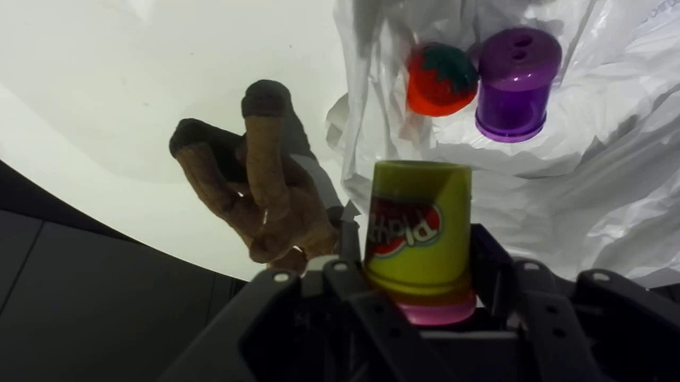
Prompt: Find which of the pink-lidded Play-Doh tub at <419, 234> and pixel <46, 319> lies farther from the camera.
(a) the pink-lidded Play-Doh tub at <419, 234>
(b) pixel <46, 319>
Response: (b)

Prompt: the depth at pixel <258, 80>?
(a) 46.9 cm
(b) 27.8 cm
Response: (b)

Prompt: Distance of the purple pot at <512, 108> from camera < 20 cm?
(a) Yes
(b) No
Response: (b)

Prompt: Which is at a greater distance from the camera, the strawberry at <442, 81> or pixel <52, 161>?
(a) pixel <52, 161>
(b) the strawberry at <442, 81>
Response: (a)

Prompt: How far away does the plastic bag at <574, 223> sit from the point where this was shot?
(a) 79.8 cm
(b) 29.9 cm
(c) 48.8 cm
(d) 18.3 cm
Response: (b)

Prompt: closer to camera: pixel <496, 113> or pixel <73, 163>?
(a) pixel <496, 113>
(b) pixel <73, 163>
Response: (a)

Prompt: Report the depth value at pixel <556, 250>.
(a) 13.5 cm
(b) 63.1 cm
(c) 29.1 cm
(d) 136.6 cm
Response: (c)

